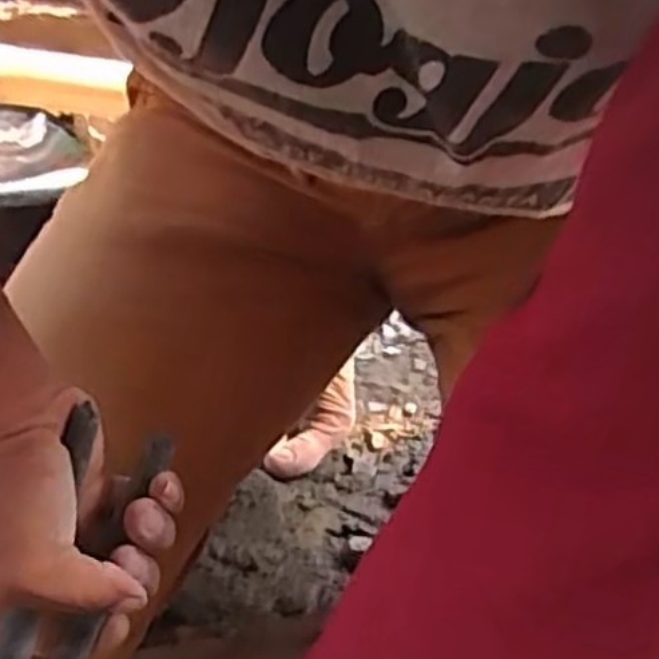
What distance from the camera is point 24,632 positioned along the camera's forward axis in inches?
14.05

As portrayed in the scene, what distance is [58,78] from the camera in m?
1.21

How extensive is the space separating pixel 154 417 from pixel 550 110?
0.26m

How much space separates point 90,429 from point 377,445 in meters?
0.42

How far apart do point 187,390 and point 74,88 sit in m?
0.89

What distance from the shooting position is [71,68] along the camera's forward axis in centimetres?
121.7

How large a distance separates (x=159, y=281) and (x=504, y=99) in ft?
0.88

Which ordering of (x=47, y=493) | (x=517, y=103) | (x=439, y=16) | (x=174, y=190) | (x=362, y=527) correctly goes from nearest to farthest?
(x=439, y=16) < (x=517, y=103) < (x=47, y=493) < (x=174, y=190) < (x=362, y=527)

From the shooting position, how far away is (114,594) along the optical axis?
0.37 metres

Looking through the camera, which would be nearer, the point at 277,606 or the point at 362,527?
the point at 277,606

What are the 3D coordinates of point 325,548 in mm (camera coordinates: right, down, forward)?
(-3, 165, 661)

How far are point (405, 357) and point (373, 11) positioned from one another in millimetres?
645

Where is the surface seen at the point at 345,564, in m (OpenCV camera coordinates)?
(0.012, 0.173, 0.647)

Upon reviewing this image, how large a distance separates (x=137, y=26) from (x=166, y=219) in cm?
22.6

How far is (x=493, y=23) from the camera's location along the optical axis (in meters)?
0.21

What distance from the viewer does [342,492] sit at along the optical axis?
718 millimetres

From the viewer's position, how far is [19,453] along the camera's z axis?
34.3cm

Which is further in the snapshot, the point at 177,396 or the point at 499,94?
the point at 177,396

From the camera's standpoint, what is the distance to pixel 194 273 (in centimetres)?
47.7

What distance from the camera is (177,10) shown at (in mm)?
246

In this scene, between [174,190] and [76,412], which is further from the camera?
[174,190]

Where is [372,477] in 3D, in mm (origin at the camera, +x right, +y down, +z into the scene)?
(35, 123, 735)

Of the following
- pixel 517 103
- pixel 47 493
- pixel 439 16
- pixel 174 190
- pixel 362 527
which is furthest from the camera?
pixel 362 527
